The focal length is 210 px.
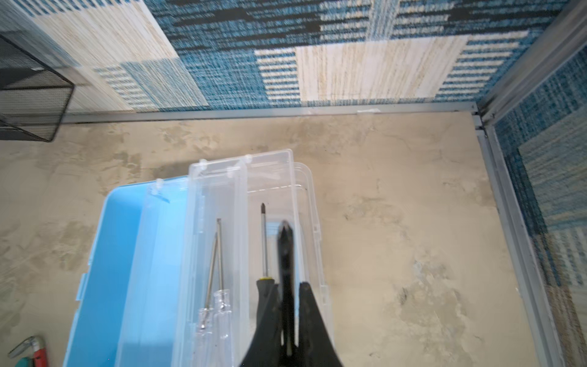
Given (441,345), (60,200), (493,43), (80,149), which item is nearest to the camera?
(441,345)

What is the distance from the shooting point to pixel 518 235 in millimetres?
329

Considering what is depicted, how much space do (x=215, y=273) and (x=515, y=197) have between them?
1.567ft

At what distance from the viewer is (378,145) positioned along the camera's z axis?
0.37 m

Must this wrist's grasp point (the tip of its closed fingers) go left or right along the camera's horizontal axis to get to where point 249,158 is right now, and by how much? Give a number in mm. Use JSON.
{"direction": "left", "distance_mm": 48}

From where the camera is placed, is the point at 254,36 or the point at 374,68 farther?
the point at 374,68

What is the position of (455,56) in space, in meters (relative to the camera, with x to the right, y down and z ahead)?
(0.258, -0.182, 0.322)

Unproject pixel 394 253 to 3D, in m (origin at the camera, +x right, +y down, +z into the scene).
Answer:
(0.153, 0.099, 0.303)

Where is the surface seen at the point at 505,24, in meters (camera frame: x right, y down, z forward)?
(0.290, -0.198, 0.279)

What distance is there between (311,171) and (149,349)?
352mm

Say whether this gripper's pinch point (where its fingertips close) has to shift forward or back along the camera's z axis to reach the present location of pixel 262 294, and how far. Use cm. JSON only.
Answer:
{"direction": "forward", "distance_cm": 10.1}

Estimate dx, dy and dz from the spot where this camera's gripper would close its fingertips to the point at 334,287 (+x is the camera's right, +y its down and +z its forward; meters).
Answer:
(0.065, 0.093, 0.203)

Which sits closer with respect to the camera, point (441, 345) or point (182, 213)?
point (441, 345)

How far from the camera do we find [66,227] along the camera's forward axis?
0.40 metres

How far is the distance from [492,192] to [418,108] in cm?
18.0

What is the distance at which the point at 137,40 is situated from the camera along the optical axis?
0.35 metres

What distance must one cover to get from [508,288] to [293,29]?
0.45 meters

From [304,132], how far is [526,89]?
355 millimetres

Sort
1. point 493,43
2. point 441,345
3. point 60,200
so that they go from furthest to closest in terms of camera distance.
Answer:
point 60,200
point 493,43
point 441,345

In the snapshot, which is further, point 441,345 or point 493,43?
point 493,43

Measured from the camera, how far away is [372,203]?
13.08 inches

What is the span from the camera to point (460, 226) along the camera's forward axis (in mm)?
302

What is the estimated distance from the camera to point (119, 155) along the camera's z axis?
0.45 metres

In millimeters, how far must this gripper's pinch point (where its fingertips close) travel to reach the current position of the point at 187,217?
178

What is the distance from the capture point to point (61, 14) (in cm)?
32.4

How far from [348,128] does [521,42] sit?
0.26m

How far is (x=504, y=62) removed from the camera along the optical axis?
12.71 inches
